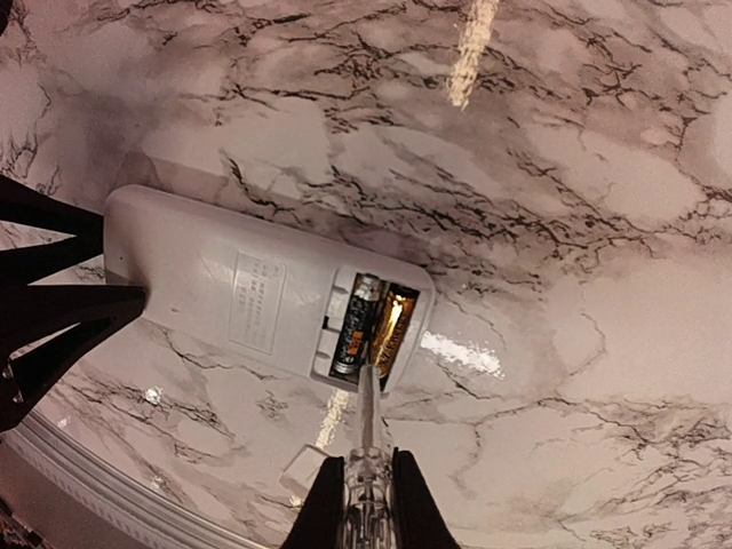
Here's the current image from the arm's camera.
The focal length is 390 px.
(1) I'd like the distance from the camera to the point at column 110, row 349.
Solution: ~19.0 cm
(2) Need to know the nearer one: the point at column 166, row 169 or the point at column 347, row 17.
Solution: the point at column 347, row 17
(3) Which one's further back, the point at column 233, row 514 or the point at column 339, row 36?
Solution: the point at column 233, row 514
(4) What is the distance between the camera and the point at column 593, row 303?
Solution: ~13.0 cm
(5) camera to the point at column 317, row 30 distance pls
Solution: ~11.7 cm
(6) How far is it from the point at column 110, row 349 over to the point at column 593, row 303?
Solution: ~23.8 cm
